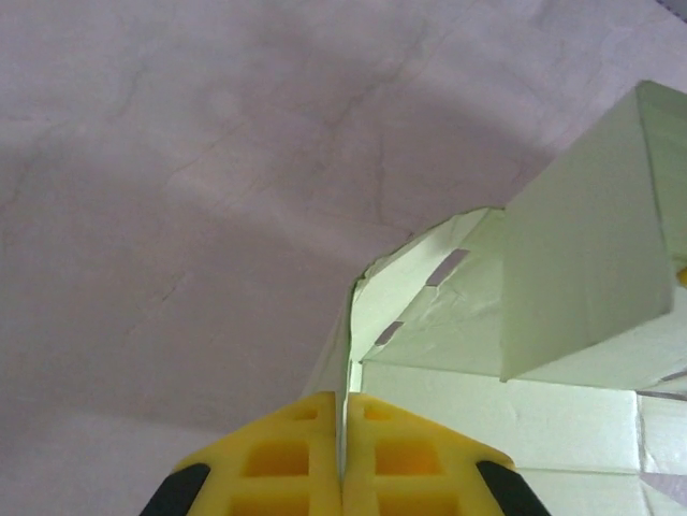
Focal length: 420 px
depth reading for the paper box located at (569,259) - 8.0 cm
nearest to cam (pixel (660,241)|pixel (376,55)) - pixel (660,241)
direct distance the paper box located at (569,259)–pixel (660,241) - 1.8 cm
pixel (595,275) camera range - 7.3 cm
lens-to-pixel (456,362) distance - 18.2 cm
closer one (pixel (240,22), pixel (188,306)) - pixel (188,306)
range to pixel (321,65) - 27.2 cm
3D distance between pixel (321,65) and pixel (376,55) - 4.5 cm
